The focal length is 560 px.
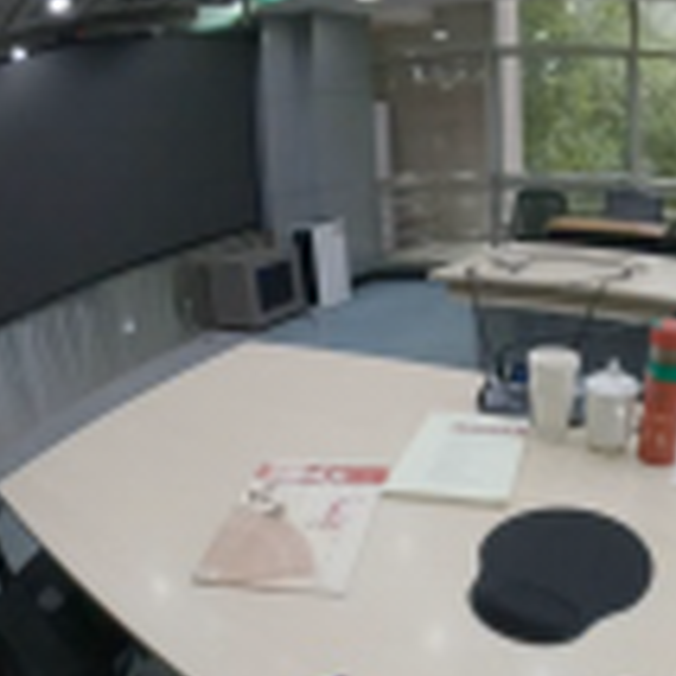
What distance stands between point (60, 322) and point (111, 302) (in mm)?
470

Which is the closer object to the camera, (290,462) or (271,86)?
(290,462)

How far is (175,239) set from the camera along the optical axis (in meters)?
4.511

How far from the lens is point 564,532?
0.620 m

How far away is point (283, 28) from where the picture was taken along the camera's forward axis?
4.714 metres

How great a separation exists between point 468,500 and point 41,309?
12.656ft

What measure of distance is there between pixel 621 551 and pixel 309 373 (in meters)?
0.872

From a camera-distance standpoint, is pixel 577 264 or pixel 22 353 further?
pixel 22 353

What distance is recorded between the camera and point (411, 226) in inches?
239.67

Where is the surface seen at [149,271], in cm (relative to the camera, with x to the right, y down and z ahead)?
(-157.2, -62.0, 442.8)

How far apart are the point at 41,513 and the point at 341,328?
349.4 cm

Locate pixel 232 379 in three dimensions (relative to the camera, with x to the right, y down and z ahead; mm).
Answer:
(-261, 91, 1368)

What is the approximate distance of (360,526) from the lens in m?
0.707

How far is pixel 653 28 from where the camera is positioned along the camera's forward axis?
406.8cm

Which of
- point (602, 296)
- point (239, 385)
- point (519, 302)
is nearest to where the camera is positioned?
point (239, 385)

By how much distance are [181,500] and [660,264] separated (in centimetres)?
225.5

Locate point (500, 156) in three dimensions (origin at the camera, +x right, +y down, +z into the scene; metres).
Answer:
(1.493, -1.895, 5.276)

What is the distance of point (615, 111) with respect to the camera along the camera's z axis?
15.060ft

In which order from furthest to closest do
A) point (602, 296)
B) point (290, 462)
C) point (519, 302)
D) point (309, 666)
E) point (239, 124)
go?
point (239, 124), point (519, 302), point (602, 296), point (290, 462), point (309, 666)

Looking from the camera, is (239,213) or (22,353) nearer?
(22,353)

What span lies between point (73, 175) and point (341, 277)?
264.5 cm

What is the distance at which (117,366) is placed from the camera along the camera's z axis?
4.261 metres

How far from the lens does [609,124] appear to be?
4.669 metres
